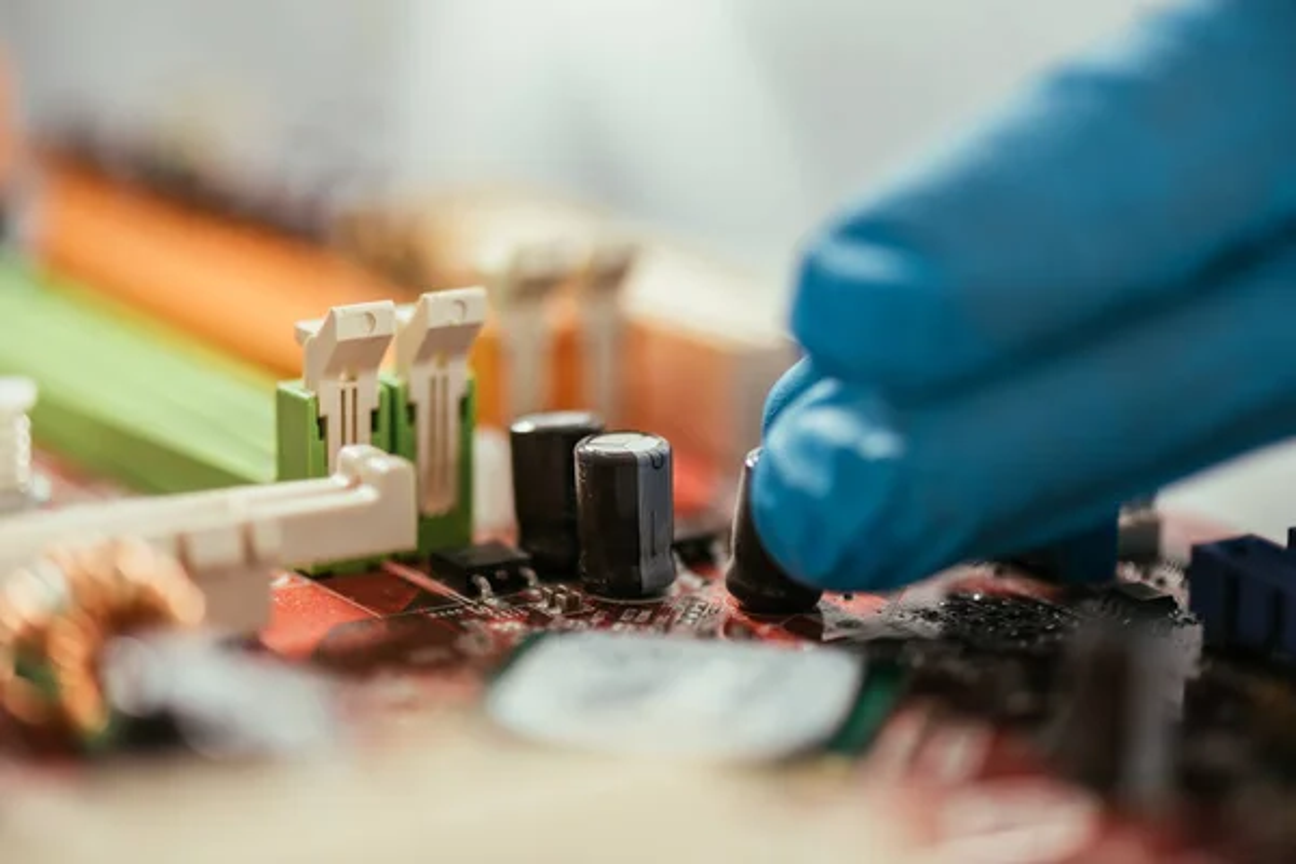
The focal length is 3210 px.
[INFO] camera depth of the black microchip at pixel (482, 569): 26 cm.
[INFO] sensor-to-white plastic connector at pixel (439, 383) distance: 27 cm.
